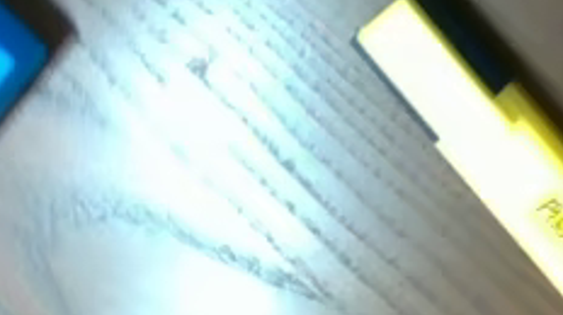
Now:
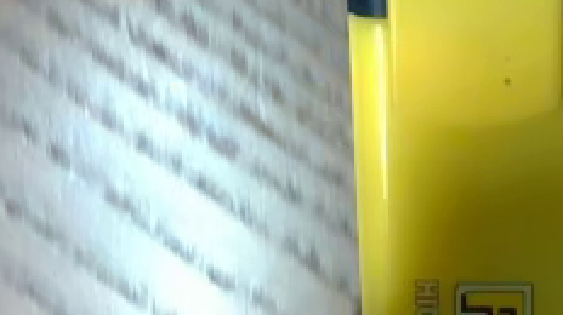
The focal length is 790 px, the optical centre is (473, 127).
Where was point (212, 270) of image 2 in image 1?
[402, 232]
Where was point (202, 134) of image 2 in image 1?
[407, 175]
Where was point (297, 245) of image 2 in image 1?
[440, 225]
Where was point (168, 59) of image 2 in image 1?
[398, 143]
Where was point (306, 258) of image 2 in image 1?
[444, 231]
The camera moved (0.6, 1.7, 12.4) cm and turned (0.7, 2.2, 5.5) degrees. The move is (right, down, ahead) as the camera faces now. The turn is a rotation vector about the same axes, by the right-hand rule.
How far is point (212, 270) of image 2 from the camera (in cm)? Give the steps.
Same point in image 1: (402, 232)
Lens distortion: small
Corrected for the turn = (402, 232) rotated by (-0.7, -2.2, -5.5) degrees = (382, 250)
Parallax in x = 382 − 212 = 170 px
Pixels from centre = 382 − 473 = -91 px
Depth = (focal length × move right − pixels from centre × move ahead) / parallax = (790 × 0.6 − (-91) × 12.4) / 170 = (474 − (-1128.4)) / 170 = 1602.4 / 170 = 9.4 cm
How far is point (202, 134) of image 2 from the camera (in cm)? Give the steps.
Same point in image 1: (407, 175)
Lens distortion: small
Corrected for the turn = (407, 175) rotated by (-0.7, -2.2, -5.5) degrees = (382, 192)
Parallax in x = 382 − 202 = 180 px
Pixels from centre = 382 − 473 = -91 px
Depth = (focal length × move right − pixels from centre × move ahead) / parallax = (790 × 0.6 − (-91) × 12.4) / 180 = (474 − (-1128.4)) / 180 = 1602.4 / 180 = 8.9 cm
